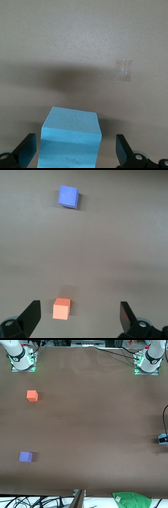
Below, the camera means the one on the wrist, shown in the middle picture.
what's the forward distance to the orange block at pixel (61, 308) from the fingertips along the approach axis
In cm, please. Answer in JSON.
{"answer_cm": 36.7}
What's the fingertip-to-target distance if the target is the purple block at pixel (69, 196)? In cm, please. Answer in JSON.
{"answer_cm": 40.8}
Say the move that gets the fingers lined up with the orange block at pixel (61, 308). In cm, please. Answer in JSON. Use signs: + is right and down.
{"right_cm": -10.4, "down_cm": 20.4}
